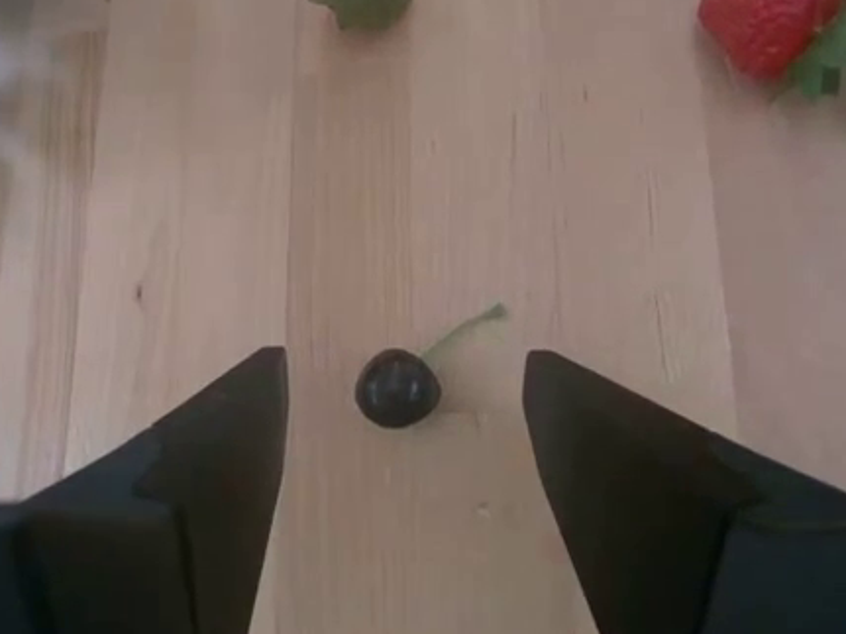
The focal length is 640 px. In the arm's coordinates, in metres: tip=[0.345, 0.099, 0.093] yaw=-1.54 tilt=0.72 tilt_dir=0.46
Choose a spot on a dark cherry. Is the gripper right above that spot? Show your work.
Dark cherry: at (397, 385)
Spot straight below the gripper: (486, 433)
Error right in the picture ≈ -0.023 m
Error up in the picture ≈ 0.014 m
Picture right, in the arm's axes = (cos(yaw), sin(yaw)) = (cos(-1.54), sin(-1.54)) = (0.031, -1.000)
Picture up, in the arm's axes = (-sin(yaw), cos(yaw)) = (1.000, 0.031)
Move = error right · picture right + error up · picture up = -0.023 · (0.031, -1.000) + 0.014 · (1.000, 0.031) = (0.013, 0.023) m
New position = tip + move = (0.345, 0.099) + (0.013, 0.023) = (0.358, 0.122) m
Distance to move = √(0.013² + 0.023²) = 0.026 m
Lined up (within 0.02 m)? 0.026 ≥ 0.02, so no
